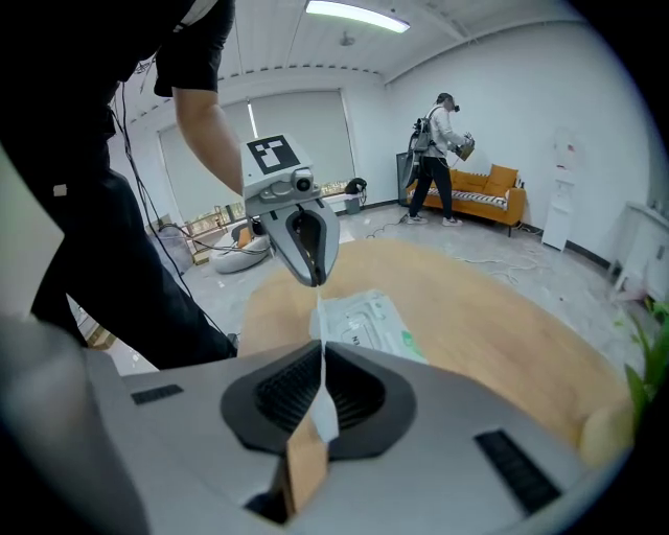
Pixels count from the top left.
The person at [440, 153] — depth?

126.6 centimeters

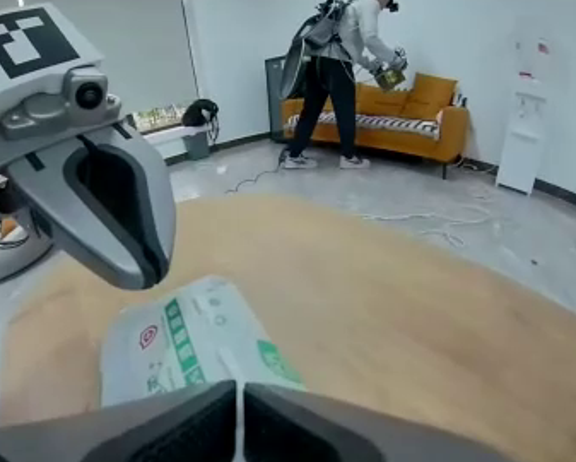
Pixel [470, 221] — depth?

134.0 centimeters

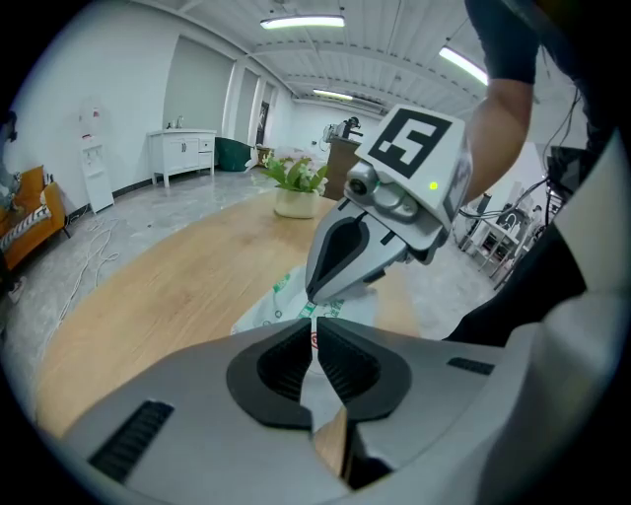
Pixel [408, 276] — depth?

111.5 centimeters

